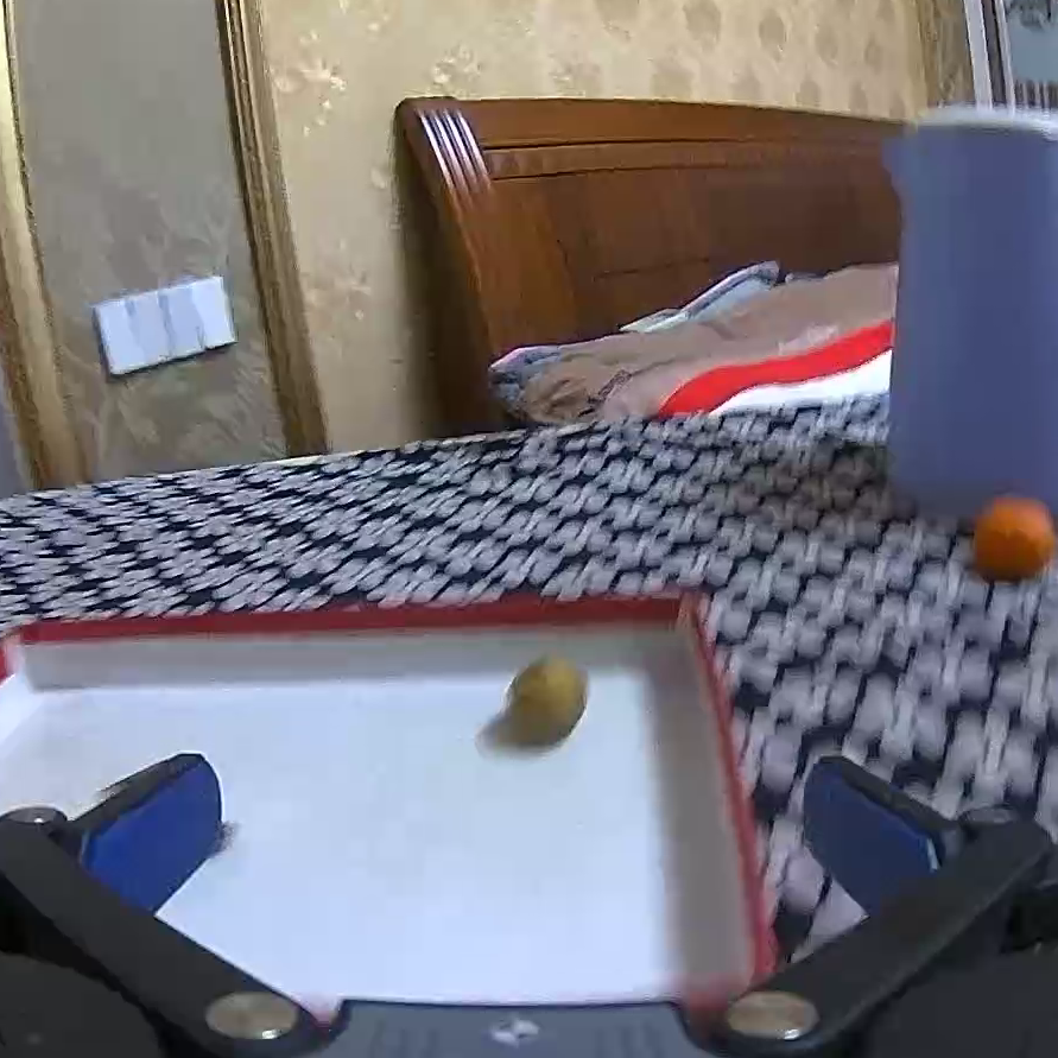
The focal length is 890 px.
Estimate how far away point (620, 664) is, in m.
0.354
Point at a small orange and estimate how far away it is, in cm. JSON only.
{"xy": [1015, 537], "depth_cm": 38.0}
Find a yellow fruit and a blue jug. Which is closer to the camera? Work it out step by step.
Yellow fruit: at (547, 692), depth ≈ 31.3 cm
Blue jug: at (1009, 397), depth ≈ 43.0 cm
Depths: 31.3 < 43.0
Closer to the camera: yellow fruit
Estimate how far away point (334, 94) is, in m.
1.153
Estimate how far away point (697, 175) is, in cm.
154.6
